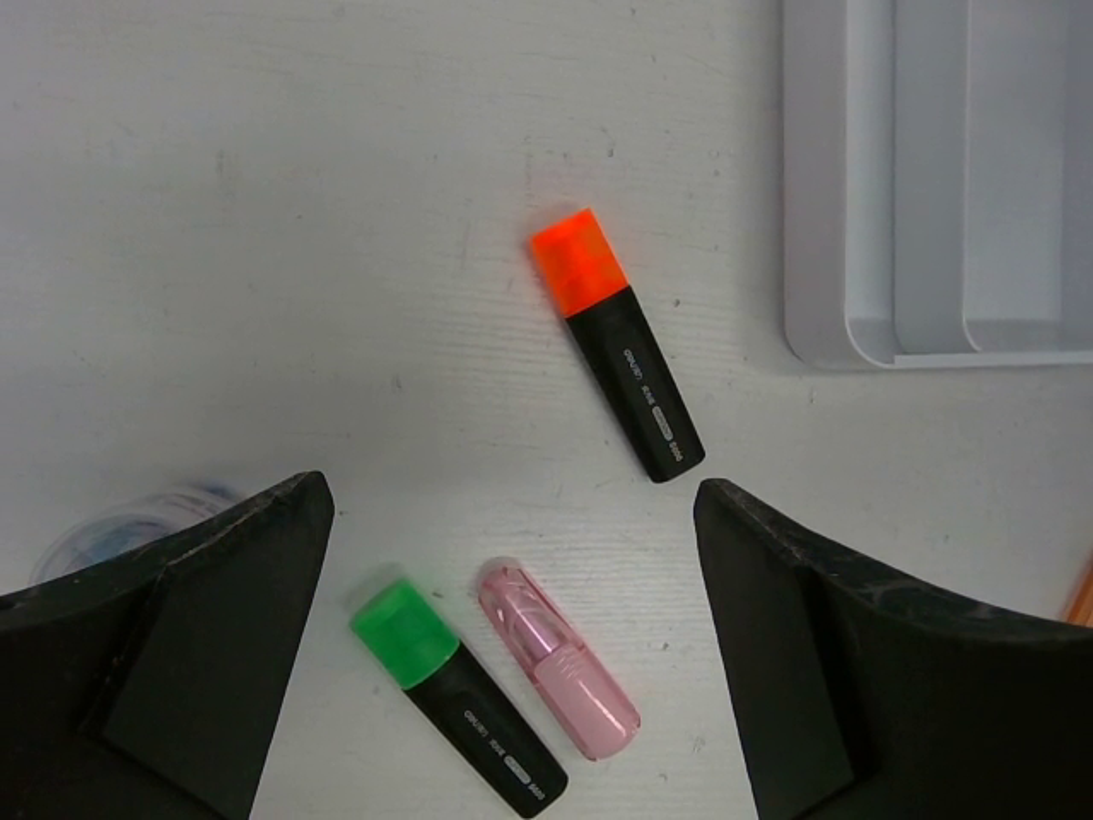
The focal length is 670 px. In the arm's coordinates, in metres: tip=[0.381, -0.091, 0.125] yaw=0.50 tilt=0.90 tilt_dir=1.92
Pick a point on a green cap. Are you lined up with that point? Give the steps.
Green cap: at (397, 624)
Spot straight below the gripper: (469, 460)
Gap right in the image ≈ -0.026 m
Gap up in the image ≈ -0.056 m
Image right, in the arm's axes = (cos(yaw), sin(yaw)) = (cos(0.50), sin(0.50)) = (0.878, 0.479)
Image up, in the arm's axes = (-sin(yaw), cos(yaw)) = (-0.479, 0.878)
Move = gap right · image right + gap up · image up = -0.026 · (0.878, 0.479) + (-0.056) · (-0.479, 0.878) = (0.004, -0.062) m
New position = tip + move = (0.381, -0.091) + (0.004, -0.062) = (0.385, -0.153) m
Distance to move = √(0.004² + (-0.062)²) = 0.062 m
Lined up (within 0.02 m)? 0.062 ≥ 0.02, so no
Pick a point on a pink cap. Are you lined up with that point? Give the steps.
Pink cap: at (590, 704)
Spot straight below the gripper: (469, 460)
Gap right in the image ≈ 0.045 m
Gap up in the image ≈ -0.092 m
Image right, in the arm's axes = (cos(yaw), sin(yaw)) = (cos(0.50), sin(0.50)) = (0.878, 0.479)
Image up, in the arm's axes = (-sin(yaw), cos(yaw)) = (-0.479, 0.878)
Move = gap right · image right + gap up · image up = 0.045 · (0.878, 0.479) + (-0.092) · (-0.479, 0.878) = (0.084, -0.059) m
New position = tip + move = (0.381, -0.091) + (0.084, -0.059) = (0.465, -0.150) m
Distance to move = √(0.084² + (-0.059)²) = 0.103 m
Lined up (within 0.02 m)? 0.103 ≥ 0.02, so no
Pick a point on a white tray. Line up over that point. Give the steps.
White tray: at (940, 231)
Spot straight below the gripper: (469, 460)
Gap right in the image ≈ 0.174 m
Gap up in the image ≈ 0.087 m
Image right, in the arm's axes = (cos(yaw), sin(yaw)) = (cos(0.50), sin(0.50)) = (0.878, 0.479)
Image up, in the arm's axes = (-sin(yaw), cos(yaw)) = (-0.479, 0.878)
Move = gap right · image right + gap up · image up = 0.174 · (0.878, 0.479) + 0.087 · (-0.479, 0.878) = (0.111, 0.160) m
New position = tip + move = (0.381, -0.091) + (0.111, 0.160) = (0.492, 0.069) m
Distance to move = √(0.111² + 0.160²) = 0.195 m
Already lined up (within 0.02 m)? 0.195 ≥ 0.02, so no
